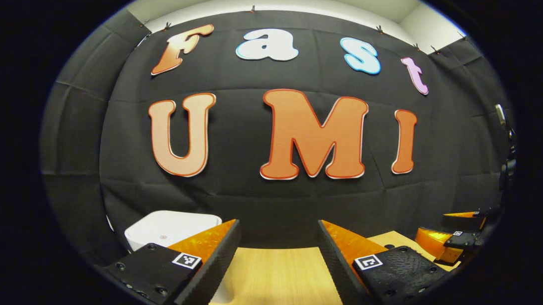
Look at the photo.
the black cloth wall seen at (277,205) depth (millimeters) = 482
distance camera to point (199,67) (millimeters) = 455
point (277,208) / the black cloth wall seen at (277,205) distance (millimeters) = 12
camera depth of point (354,228) (millimeters) = 474
lens-to-point (168,191) distance (millimeters) = 467
distance from camera to point (210,84) (millimeters) = 453
distance point (168,191) to point (354,228) (millimeters) = 694
